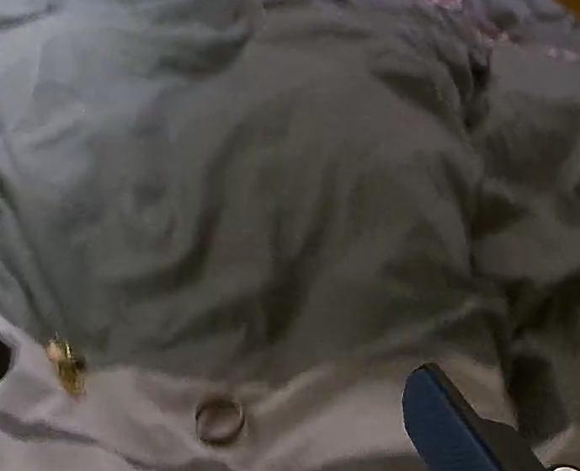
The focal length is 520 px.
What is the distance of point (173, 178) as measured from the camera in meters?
0.28

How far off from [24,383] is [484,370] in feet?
0.67

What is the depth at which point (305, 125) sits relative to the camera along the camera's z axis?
27.1cm

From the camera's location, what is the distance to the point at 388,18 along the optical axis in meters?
0.40

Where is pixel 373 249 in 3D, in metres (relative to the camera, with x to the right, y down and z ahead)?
(0.036, 0.006, 0.221)

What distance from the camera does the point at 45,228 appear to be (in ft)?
0.85

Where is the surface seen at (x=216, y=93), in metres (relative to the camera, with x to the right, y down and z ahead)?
(-0.046, -0.093, 0.329)

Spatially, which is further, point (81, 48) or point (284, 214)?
point (81, 48)

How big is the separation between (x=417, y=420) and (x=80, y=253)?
0.690 feet

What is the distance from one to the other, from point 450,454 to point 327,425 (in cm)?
9.6

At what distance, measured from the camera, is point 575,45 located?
0.56 meters

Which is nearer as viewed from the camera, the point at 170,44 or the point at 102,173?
the point at 102,173

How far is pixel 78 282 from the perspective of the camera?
25.5cm

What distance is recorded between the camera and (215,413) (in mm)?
201

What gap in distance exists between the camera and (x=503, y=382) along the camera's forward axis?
0.619 ft

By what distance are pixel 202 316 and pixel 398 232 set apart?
0.314 feet

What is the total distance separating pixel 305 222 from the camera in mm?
244

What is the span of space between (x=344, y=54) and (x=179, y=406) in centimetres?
23.9

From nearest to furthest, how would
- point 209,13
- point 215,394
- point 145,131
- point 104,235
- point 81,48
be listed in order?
point 215,394 → point 104,235 → point 145,131 → point 81,48 → point 209,13

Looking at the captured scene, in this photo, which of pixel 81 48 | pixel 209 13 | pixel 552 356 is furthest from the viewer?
pixel 209 13

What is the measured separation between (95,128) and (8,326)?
13.3 cm

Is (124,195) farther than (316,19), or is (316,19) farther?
(316,19)

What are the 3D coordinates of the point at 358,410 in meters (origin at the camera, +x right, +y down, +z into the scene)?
(0.026, 0.063, 0.180)
